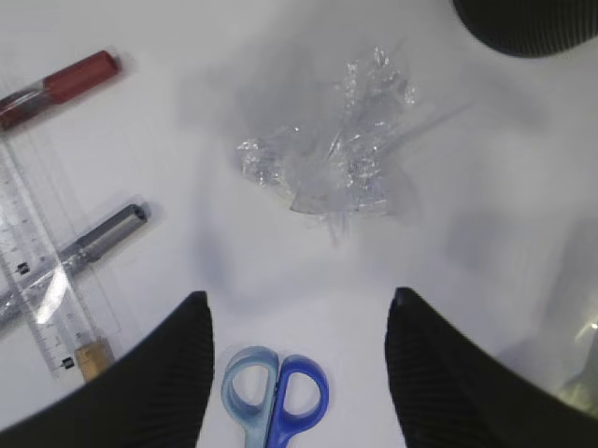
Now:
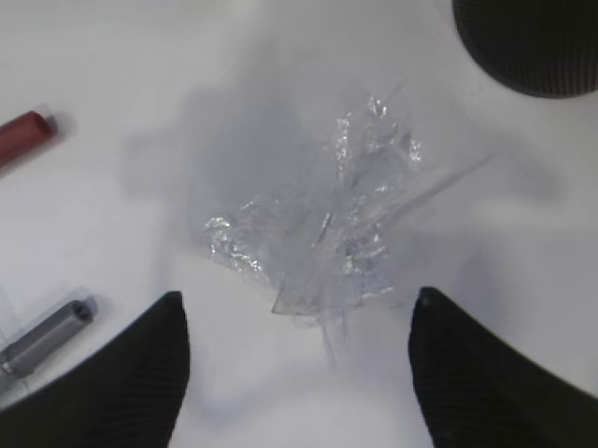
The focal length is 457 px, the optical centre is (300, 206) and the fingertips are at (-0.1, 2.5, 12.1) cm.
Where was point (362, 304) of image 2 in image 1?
[359, 211]
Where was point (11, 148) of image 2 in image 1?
[86, 80]
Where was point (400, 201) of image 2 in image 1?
[395, 133]
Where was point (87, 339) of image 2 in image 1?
[140, 237]
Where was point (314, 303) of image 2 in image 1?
[323, 203]
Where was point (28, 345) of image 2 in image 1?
[98, 236]
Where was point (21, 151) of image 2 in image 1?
[93, 83]
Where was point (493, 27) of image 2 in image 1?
out of view
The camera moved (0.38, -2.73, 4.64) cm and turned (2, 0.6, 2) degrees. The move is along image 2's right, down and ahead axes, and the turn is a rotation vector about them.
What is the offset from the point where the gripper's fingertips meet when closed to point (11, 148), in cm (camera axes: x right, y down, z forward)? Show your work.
Same point in image 1: (86, 80)
Lens distortion: small
With the camera's turn undone = (86, 80) rotated by (-2, -0.6, -2) degrees = (78, 104)
Parallax in x = 78 − 11 = 67 px
Pixels from centre = 78 − 300 = -222 px
Depth = (focal length × move right − pixels from centre × move ahead) / parallax = (457 × 0.38 − (-222) × 4.64) / 67 = (173.66 − (-1030.08)) / 67 = 1203.74 / 67 = 18.0 cm
Right of the camera = (x − centre x) × depth / focal length = (11 − 300) × 18.0 / 457 = -11.4 cm
Down from the camera = (y − centre y) × depth / focal length = (148 − 206) × 18.0 / 457 = -2.3 cm
From the fingertips = (right, down, depth) − fingertips = (-11.4, -2.3, 18.0) − (-0.1, 2.5, 12.1) = (-11.3, -4.8, 5.9) cm
Between the fingers? no
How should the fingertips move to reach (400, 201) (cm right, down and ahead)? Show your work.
Same point in image 1: (395, 133)
Lens distortion: small
With the camera's turn undone = (395, 133) rotated by (-2, -0.6, -2) degrees = (387, 146)
Parallax in y = 146 − 201 = -55 px
Pixels from centre = 146 − 206 = -60 px
Depth = (focal length × move down − pixels from centre × move ahead) / parallax = (457 × (-2.73) − (-60) × 4.64) / (-55) = (-1247.61 − (-278.4)) / (-55) = -969.21 / (-55) = 17.6 cm
Right of the camera = (x − centre x) × depth / focal length = (400 − 300) × 17.6 / 457 = 3.9 cm
Down from the camera = (y − centre y) × depth / focal length = (201 − 206) × 17.6 / 457 = -0.2 cm
From the fingertips = (right, down, depth) − fingertips = (3.9, -0.2, 17.6) − (-0.1, 2.5, 12.1) = (4.0, -2.7, 5.5) cm
Between the fingers? no
